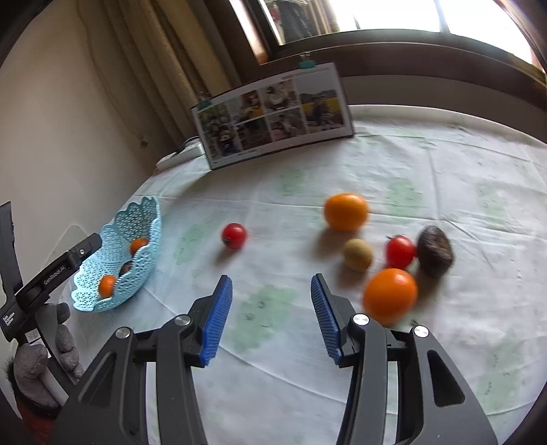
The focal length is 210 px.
Looking through the camera, the photo board @ (274,113) is about 0.34 meters away.
The camera is separated from the light blue lattice basket @ (144,219) by 0.32 meters.
The distance of the red tomato @ (234,236) from the photo board @ (274,113) is about 0.25 meters.
The camera is separated from the tan fruit @ (358,254) by 0.15 meters.
